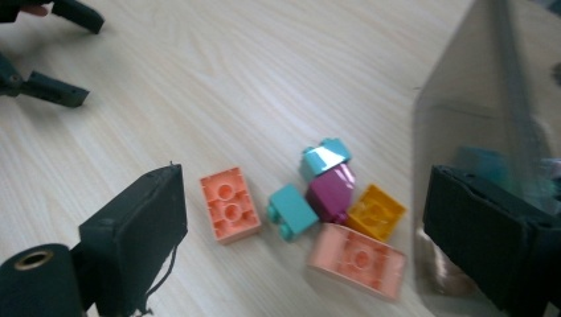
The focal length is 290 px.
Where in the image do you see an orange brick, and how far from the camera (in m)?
(230, 204), 0.203 m

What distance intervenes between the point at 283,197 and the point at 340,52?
18.4 centimetres

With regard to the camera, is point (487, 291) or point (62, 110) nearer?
point (487, 291)

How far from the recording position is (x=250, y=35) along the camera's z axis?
30.7 centimetres

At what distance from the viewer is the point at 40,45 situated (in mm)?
292

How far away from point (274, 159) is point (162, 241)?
16.9 centimetres

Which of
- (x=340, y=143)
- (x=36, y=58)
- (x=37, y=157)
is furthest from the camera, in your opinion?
(x=36, y=58)

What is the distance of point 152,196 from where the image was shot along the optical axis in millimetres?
75

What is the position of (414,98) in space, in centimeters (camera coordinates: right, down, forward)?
(13.1, -5.8, 27.8)

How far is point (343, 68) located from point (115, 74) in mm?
225

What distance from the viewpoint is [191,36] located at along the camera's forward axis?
0.304m

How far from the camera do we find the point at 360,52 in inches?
11.88

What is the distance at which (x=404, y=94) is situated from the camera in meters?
0.279

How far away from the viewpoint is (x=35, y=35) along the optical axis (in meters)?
0.298

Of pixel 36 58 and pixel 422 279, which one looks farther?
pixel 36 58

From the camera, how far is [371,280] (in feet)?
0.618

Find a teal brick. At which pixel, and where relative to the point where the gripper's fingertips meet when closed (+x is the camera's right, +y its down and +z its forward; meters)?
(293, 210), offset (0.000, 0.029, 0.081)

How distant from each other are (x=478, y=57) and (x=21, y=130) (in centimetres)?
34.7

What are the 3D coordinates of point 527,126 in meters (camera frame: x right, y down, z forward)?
(0.096, -0.012, 0.111)
